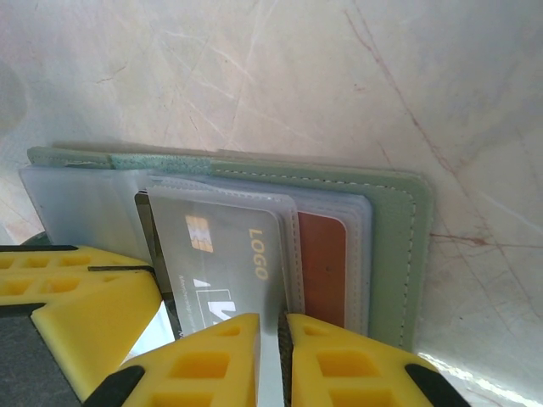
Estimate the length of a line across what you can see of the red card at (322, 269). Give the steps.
True size ≈ 1.0 cm
Endpoints: (303, 271), (344, 268)
Size in pixels = sqrt((344 - 303)^2 + (271 - 268)^2) = 41 px
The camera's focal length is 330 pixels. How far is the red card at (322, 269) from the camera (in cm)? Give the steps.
Distance = focal length * true size / size in pixels = 330 * 1.0 / 41 = 8.0 cm
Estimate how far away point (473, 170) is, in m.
0.064
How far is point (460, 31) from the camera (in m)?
0.057
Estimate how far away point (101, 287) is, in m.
0.103
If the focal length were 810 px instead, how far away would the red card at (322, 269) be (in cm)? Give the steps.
Distance = focal length * true size / size in pixels = 810 * 1.0 / 41 = 19.8 cm
